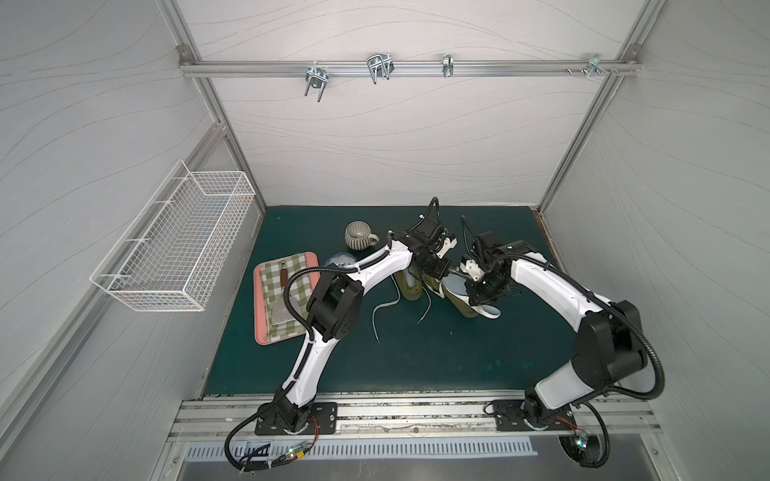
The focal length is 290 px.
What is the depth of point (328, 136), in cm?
102.5
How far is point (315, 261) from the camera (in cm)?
105.8
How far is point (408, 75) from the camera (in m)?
0.809
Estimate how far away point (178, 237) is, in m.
0.723
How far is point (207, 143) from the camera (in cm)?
86.0
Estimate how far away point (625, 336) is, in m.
0.483
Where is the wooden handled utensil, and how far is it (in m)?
(284, 275), 1.007 m
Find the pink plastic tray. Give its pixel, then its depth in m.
(311, 259), 1.063 m
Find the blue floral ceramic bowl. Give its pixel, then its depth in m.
(339, 258), 1.031 m
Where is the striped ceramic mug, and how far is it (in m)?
(358, 235), 1.142 m
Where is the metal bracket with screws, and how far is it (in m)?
(594, 65), 0.782 m
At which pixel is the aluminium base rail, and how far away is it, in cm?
(191, 421), 76.0 cm
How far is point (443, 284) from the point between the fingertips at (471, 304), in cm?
10.1
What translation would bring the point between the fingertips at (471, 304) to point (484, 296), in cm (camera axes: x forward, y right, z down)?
-9.6, 0.9, -4.2
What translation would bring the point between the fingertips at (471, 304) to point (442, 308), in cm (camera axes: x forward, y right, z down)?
7.5, -7.3, 3.3
